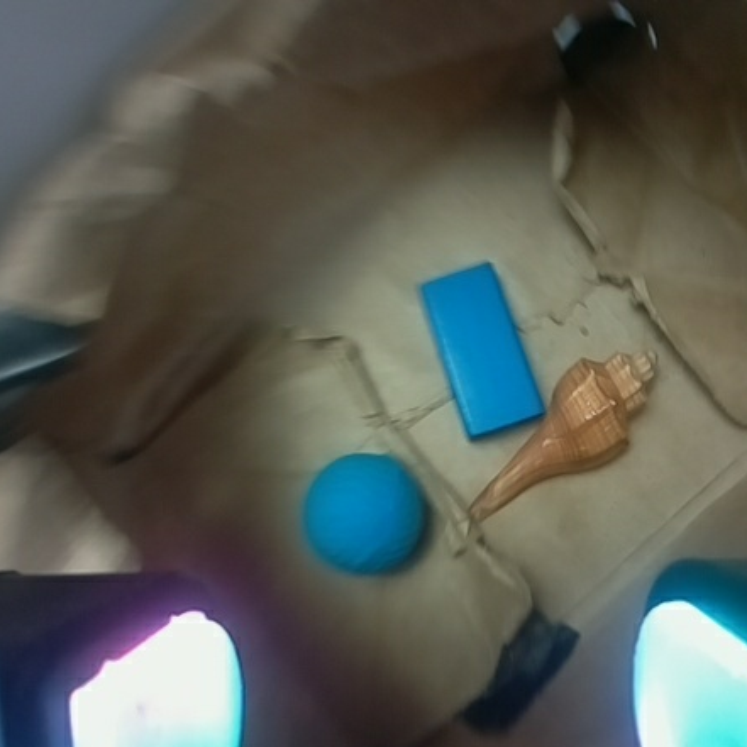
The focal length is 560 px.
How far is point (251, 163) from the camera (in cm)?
18.3
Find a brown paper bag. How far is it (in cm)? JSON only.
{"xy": [243, 204], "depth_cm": 19.4}
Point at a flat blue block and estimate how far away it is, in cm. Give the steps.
Position in the image: (481, 351)
Opposite edges: (453, 273), (509, 428)
Apparent size = √((509 − 453)² + (428 − 273)²) = 165 px
True size ≈ 6.2 cm
Depth = focal length × true size ÷ apparent size = 560 × 6.2 ÷ 165 = 21.0 cm
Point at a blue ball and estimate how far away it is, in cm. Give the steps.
Position in the image: (363, 514)
Opposite edges: (304, 514), (429, 514)
Apparent size = 429 − 304 = 125 px
True size ≈ 4.5 cm
Depth = focal length × true size ÷ apparent size = 560 × 4.5 ÷ 125 = 20.2 cm
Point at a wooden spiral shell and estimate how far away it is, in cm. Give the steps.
Position in the image: (571, 429)
Opposite edges: (542, 422), (603, 465)
Apparent size = √((603 − 542)² + (465 − 422)²) = 75 px
True size ≈ 2.6 cm
Depth = focal length × true size ÷ apparent size = 560 × 2.6 ÷ 75 = 19.4 cm
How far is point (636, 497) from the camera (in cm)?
20.8
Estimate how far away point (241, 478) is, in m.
0.218
